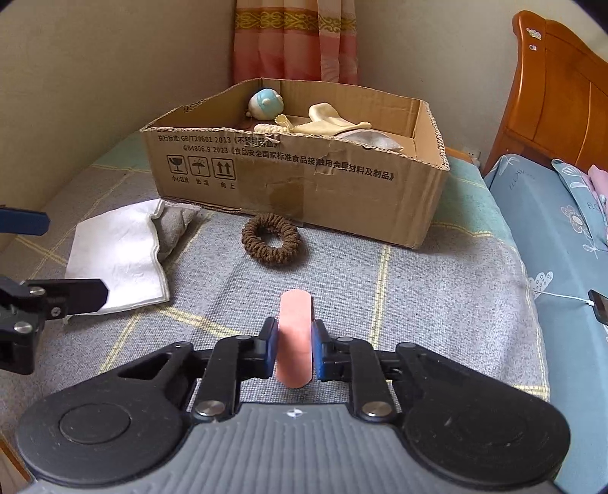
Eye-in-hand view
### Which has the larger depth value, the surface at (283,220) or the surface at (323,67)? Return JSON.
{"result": "surface at (323,67)"}

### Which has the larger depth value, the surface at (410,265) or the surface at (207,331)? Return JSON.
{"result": "surface at (410,265)"}

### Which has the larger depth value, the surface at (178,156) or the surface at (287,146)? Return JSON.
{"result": "surface at (178,156)"}

